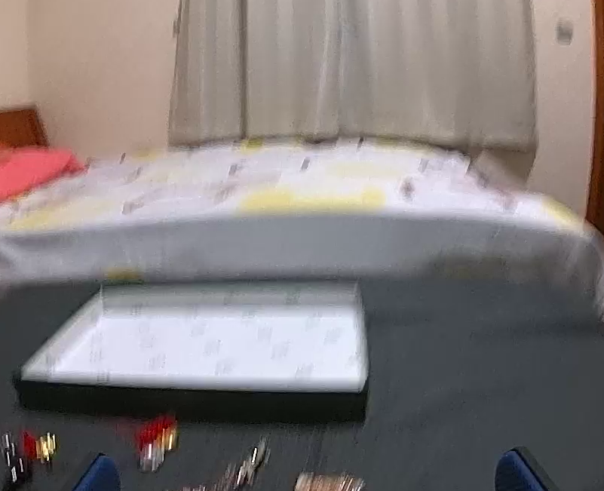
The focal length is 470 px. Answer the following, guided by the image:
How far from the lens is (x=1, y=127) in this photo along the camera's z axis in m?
1.919

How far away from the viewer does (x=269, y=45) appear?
1.943 metres

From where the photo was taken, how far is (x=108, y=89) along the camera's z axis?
2.153 m

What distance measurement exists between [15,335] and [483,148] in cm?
202.4

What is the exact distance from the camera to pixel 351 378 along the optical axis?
0.400m

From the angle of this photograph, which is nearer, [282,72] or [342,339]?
[342,339]

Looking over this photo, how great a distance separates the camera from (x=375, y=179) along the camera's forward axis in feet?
3.447

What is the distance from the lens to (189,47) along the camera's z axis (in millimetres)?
1995

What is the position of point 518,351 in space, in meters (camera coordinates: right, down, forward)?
(0.223, 0.103, 0.430)

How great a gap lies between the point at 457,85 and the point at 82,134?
6.112ft

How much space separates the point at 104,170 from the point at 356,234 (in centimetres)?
136.0

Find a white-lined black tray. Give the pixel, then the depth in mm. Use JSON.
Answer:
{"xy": [211, 349], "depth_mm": 462}

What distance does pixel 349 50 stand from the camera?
194.6 cm

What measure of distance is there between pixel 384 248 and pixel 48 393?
1.713ft

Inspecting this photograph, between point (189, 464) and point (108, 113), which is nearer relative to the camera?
point (189, 464)

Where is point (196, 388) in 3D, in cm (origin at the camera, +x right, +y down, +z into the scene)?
(-8.2, 10.8, 33.9)

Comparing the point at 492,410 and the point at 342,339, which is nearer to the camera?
the point at 492,410

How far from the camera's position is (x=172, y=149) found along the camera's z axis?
7.141ft
